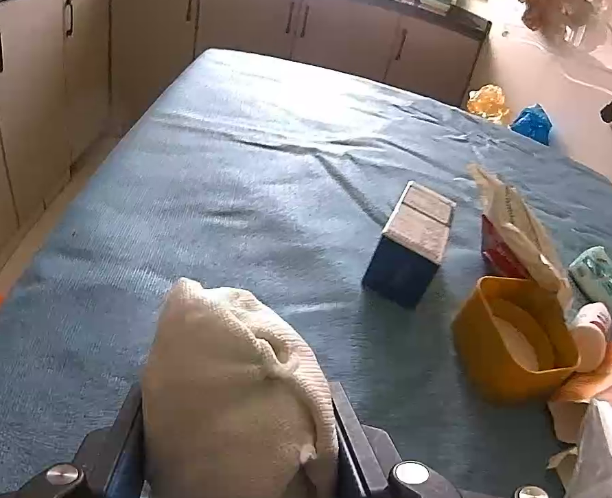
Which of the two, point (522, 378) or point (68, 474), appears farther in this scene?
point (522, 378)

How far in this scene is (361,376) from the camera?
0.606ft

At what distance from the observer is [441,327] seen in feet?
0.73

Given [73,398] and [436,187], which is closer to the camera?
[73,398]

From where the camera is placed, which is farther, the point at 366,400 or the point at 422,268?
the point at 422,268

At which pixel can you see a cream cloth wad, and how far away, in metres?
(237,418), 0.084 metres

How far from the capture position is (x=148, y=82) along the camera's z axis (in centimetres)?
154.6

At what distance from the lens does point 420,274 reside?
214 millimetres

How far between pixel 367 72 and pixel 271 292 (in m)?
1.51

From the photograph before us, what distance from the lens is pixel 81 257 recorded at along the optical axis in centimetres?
19.0

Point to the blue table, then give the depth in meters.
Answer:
(240,182), 0.279 meters

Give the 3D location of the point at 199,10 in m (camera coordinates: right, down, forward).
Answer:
(-0.359, -0.905, 1.371)

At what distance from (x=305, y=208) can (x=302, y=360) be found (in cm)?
18.4

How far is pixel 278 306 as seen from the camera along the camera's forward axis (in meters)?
0.20

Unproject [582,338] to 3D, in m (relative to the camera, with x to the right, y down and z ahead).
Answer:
(0.168, 0.048, 0.209)

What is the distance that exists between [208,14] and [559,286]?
1.56 metres

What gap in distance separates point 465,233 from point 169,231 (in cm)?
21.5

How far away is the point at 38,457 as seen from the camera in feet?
0.37

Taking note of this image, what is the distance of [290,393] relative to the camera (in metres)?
0.09
